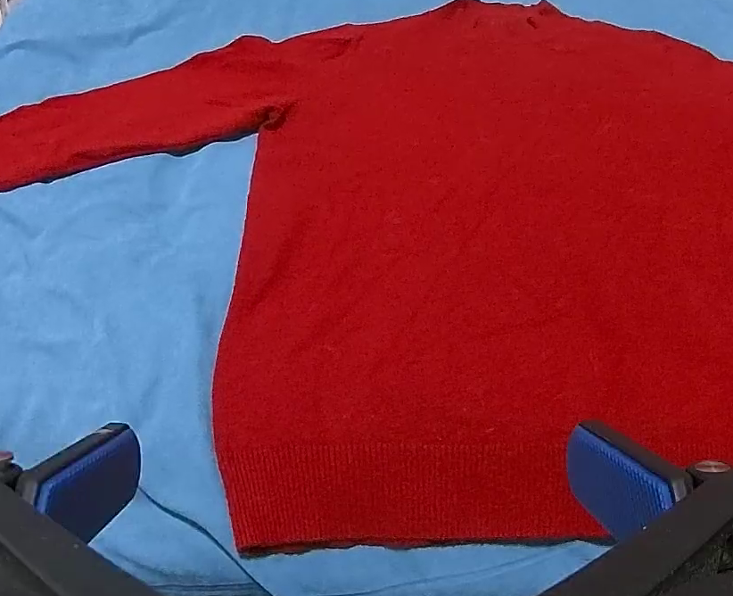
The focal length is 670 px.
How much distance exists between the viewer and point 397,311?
1.363ft

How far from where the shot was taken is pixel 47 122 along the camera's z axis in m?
0.554

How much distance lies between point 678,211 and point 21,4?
81.2 centimetres

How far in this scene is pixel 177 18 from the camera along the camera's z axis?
2.232 feet

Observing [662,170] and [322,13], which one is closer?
[662,170]

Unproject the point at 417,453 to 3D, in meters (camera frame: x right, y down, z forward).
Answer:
(0.028, 0.085, 0.353)

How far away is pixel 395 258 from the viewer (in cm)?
44.2

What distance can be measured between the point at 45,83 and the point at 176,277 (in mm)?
335

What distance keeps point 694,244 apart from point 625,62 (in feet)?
0.799

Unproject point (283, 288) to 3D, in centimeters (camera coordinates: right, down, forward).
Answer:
(-5.5, -0.6, 43.2)

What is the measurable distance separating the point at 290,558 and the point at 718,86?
1.875 feet

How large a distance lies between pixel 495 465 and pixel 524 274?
13.9 centimetres

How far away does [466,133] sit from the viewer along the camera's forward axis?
51.7 centimetres

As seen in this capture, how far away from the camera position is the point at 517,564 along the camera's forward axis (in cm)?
31.5

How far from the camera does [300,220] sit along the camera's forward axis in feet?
1.538

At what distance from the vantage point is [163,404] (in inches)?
15.06

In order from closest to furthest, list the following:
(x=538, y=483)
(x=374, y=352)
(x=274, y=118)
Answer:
1. (x=538, y=483)
2. (x=374, y=352)
3. (x=274, y=118)

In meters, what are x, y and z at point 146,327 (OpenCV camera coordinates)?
(-0.145, 0.020, 0.419)

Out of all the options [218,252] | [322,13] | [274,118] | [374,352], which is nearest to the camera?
[374,352]

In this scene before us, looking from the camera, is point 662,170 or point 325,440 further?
point 662,170

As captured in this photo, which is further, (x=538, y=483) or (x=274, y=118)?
(x=274, y=118)

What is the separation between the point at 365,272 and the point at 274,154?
14.4cm

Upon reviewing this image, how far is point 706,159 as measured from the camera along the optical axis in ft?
1.618
